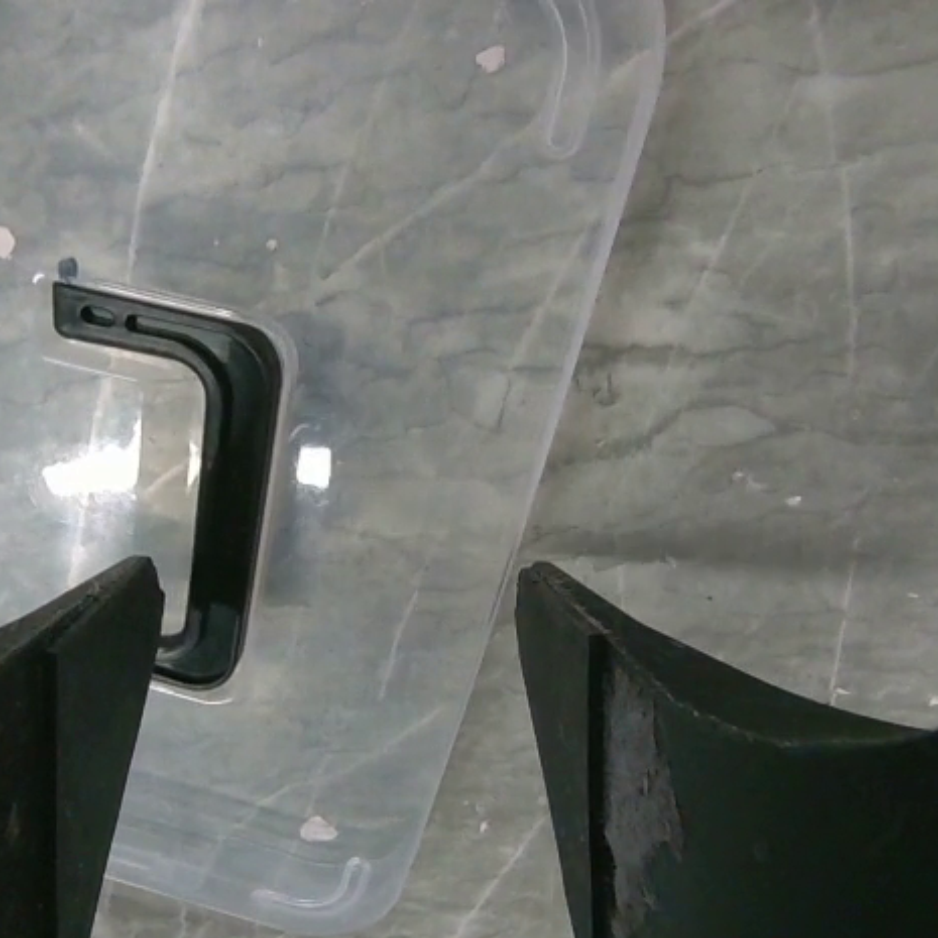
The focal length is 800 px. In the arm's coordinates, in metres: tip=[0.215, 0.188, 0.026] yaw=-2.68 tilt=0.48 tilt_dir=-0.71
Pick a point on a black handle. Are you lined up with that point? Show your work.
Black handle: at (235, 358)
Where the gripper would land: (370, 523)
Gap right in the picture ~ -0.024 m
Gap up in the picture ~ 0.037 m
Picture right, in the arm's axes = (cos(yaw), sin(yaw)) = (cos(-2.68), sin(-2.68)) = (-0.895, -0.445)
Picture up, in the arm's axes = (-sin(yaw), cos(yaw)) = (0.445, -0.895)
Move = gap right * picture right + gap up * picture up = -0.024 * (-0.895, -0.445) + 0.037 * (0.445, -0.895) = (0.038, -0.022) m
New position = tip + move = (0.215, 0.188) + (0.038, -0.022) = (0.253, 0.166) m
Length of the move = sqrt(0.038**2 + (-0.022)**2) = 0.044 m
Lined up (within 0.02 m)? 0.044 >= 0.02, so no
